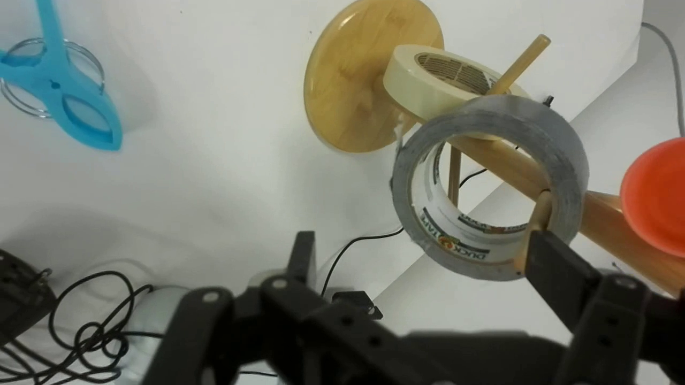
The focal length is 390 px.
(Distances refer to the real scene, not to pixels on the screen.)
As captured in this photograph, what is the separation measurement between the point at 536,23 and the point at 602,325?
505mm

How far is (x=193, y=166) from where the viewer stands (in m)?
0.36

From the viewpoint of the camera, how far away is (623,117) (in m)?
0.67

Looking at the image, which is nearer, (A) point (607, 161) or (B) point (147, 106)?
(B) point (147, 106)

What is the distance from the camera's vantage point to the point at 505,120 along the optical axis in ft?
0.63

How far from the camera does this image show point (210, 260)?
43.3 cm

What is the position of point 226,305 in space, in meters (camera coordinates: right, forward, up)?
(-0.031, 0.105, -0.030)

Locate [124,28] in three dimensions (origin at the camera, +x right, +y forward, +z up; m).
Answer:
(-0.151, 0.271, 0.114)

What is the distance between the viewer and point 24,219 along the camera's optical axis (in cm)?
30.8

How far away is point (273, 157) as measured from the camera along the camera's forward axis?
1.309 ft

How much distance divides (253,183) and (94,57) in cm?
17.7

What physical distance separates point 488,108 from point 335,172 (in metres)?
0.27

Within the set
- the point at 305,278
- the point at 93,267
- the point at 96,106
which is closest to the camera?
the point at 305,278

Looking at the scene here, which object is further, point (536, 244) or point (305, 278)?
point (536, 244)

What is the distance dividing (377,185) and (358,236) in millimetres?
84

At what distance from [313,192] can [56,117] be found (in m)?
0.25

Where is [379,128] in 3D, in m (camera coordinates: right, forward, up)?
(0.040, 0.442, 0.073)

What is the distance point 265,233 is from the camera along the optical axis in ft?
1.48

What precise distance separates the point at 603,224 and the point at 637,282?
13.9 centimetres

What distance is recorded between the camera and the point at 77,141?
0.974 ft

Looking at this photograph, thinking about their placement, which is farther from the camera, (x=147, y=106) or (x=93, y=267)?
(x=93, y=267)

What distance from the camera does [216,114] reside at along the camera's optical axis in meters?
0.34

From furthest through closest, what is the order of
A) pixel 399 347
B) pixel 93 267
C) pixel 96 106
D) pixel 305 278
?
pixel 93 267 > pixel 96 106 > pixel 305 278 > pixel 399 347
